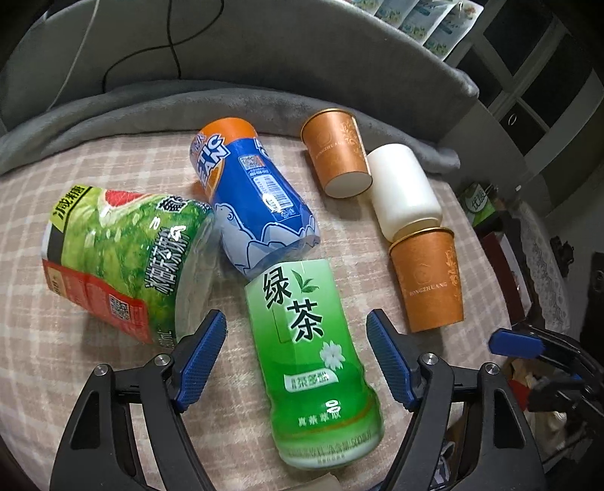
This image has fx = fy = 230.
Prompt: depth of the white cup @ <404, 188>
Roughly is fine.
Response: Roughly 21 centimeters.

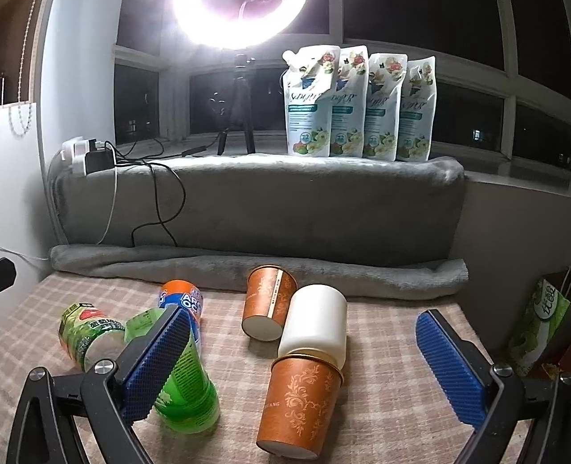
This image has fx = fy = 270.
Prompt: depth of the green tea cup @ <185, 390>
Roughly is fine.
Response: Roughly 19 centimeters.

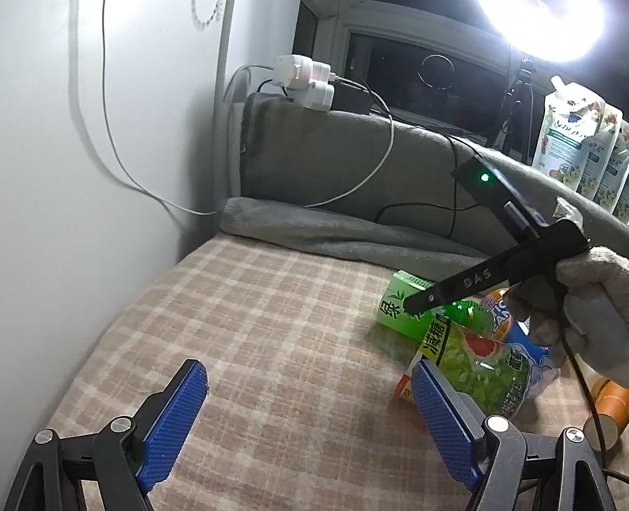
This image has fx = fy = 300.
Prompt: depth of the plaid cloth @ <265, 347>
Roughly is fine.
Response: Roughly 27 centimeters.

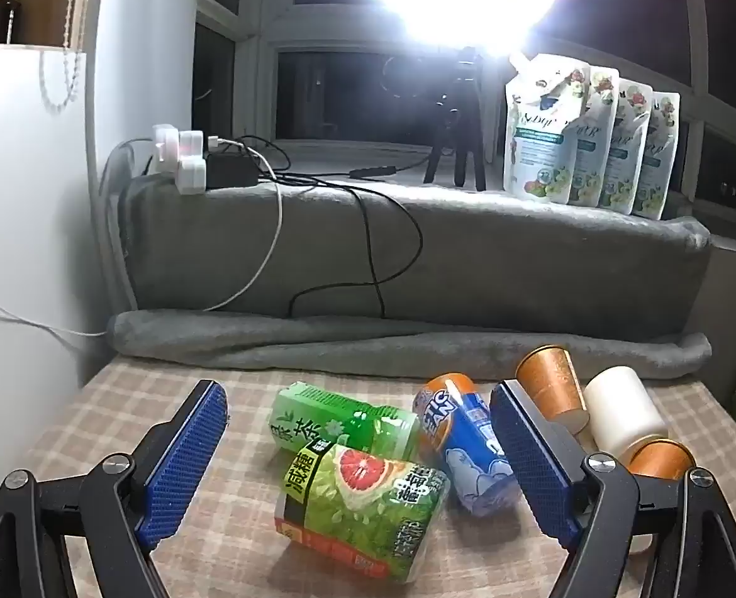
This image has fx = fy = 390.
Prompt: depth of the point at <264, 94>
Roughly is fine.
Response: Roughly 102 centimeters.

